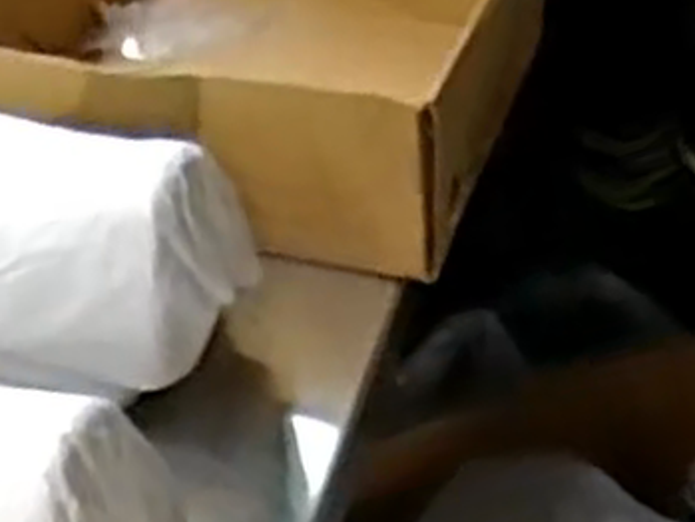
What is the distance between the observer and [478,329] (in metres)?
1.037

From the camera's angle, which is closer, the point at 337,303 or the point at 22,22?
the point at 337,303

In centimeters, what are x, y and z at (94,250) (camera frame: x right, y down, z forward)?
(-9.5, -0.4, 56.5)

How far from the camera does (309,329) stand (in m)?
0.659

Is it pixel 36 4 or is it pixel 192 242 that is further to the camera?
pixel 36 4

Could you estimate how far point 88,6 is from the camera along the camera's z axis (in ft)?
2.736

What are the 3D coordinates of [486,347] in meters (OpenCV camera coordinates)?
(0.098, 0.060, 1.040)

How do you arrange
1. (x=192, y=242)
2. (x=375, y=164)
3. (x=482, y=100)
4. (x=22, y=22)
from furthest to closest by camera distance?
(x=22, y=22) → (x=482, y=100) → (x=375, y=164) → (x=192, y=242)

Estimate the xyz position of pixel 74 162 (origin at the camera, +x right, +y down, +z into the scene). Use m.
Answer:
(-0.106, -0.039, 0.581)

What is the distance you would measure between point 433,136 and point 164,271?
0.130m

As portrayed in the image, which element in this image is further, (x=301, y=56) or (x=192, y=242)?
(x=301, y=56)

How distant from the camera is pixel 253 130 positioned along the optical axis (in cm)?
63.9

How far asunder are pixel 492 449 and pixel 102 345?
1.676 ft

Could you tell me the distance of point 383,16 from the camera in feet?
2.772

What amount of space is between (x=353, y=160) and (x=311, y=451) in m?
0.122

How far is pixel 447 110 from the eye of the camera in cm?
62.4

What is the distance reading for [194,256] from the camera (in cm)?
56.5

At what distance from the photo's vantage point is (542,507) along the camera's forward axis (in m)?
0.841

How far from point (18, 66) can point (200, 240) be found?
14.8 centimetres

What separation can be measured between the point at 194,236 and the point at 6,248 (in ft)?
0.236

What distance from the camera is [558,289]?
1121 mm

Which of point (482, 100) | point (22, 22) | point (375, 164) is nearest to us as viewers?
point (375, 164)
